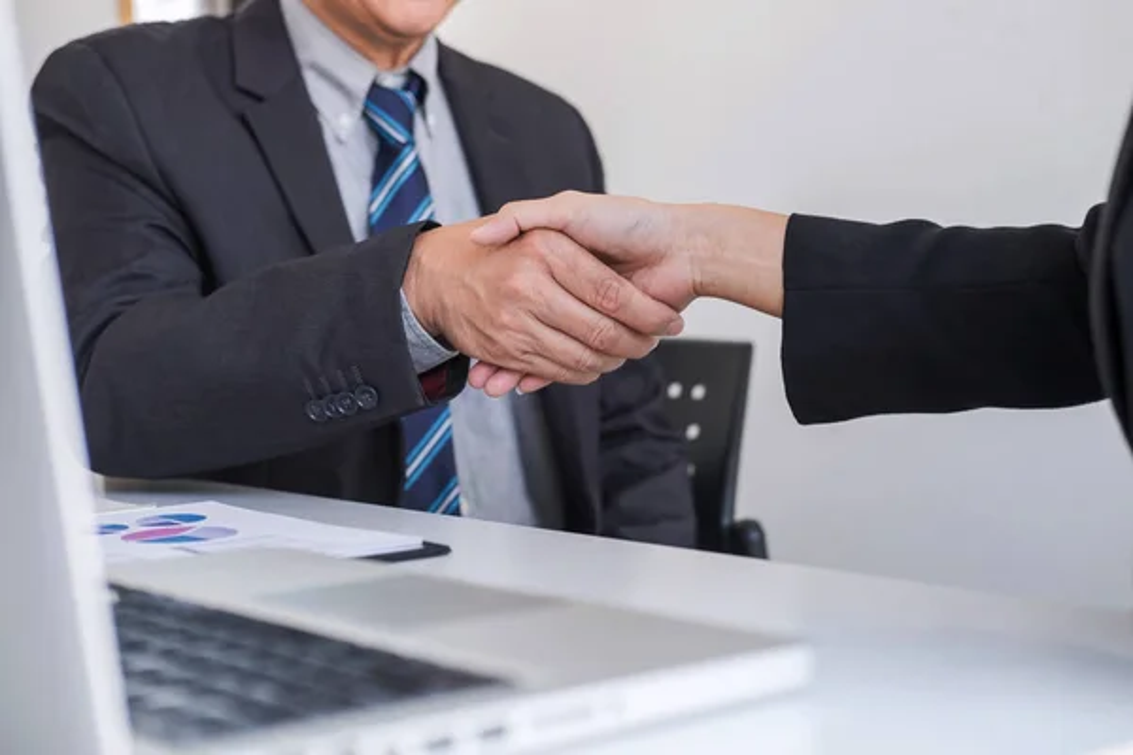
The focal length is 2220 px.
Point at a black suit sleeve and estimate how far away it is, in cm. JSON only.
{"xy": [187, 331], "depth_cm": 160.0}
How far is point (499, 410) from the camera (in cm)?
186.3
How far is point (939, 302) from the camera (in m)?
1.30
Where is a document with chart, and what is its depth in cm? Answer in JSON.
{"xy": [233, 535], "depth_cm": 139.6}
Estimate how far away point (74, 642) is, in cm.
90.2
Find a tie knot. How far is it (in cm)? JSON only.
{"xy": [395, 110], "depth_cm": 188.0}
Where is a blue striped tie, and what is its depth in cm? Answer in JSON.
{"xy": [397, 212], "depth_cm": 184.2}
